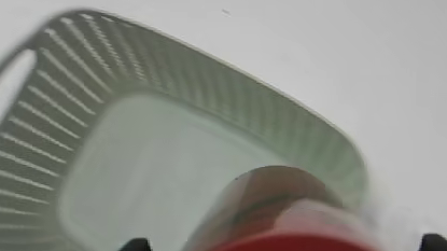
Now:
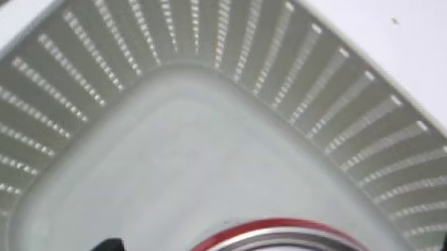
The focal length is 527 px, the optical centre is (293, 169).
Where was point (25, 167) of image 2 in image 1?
[50, 173]
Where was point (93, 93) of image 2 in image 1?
[77, 120]
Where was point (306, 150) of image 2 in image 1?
[215, 119]
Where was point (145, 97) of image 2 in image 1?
[111, 116]
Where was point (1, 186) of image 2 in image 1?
[39, 185]
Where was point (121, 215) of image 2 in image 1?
[114, 190]
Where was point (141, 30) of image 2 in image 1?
[90, 75]
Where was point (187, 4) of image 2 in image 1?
[108, 52]
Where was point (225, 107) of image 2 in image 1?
[160, 108]
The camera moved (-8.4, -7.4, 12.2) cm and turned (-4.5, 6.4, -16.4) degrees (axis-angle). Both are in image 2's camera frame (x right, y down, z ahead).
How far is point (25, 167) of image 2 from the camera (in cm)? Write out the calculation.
Same point in image 1: (50, 173)
Lens distortion: small
With the camera's turn undone = (50, 173) rotated by (4.5, -6.4, 16.4) degrees = (-11, 49)
Disparity in y = 49 - 167 = -118 px
Pixels from centre = 49 - 169 = -120 px
Depth = (focal length × move down - pixels from centre × move ahead) / disparity = (527 × (-7.4) - (-120) × 12.2) / (-118) = (-3899.8 - (-1464)) / (-118) = -2435.8 / (-118) = 20.6 cm
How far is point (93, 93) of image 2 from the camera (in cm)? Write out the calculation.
Same point in image 1: (77, 120)
Lens distortion: small
With the camera's turn undone = (77, 120) rotated by (4.5, -6.4, 16.4) degrees = (32, 2)
Disparity in y = 2 - 93 = -91 px
Pixels from centre = 2 - 169 = -167 px
Depth = (focal length × move down - pixels from centre × move ahead) / disparity = (527 × (-7.4) - (-167) × 12.2) / (-91) = (-3899.8 - (-2037.4)) / (-91) = -1862.4 / (-91) = 20.5 cm
